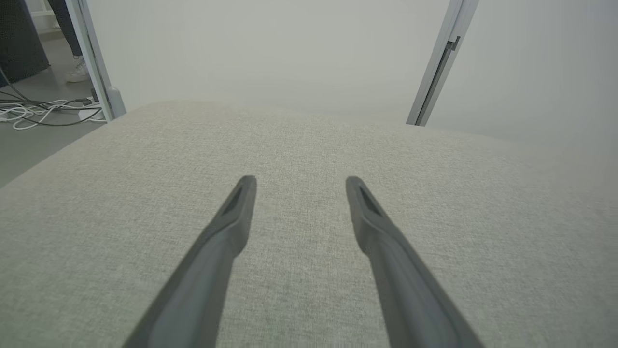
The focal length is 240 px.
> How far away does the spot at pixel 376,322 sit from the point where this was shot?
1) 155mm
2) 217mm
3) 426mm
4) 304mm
1
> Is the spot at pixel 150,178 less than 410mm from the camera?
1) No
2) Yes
2
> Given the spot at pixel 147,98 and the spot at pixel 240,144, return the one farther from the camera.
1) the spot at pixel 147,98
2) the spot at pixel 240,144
1
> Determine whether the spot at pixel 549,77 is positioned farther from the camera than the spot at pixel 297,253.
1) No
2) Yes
2
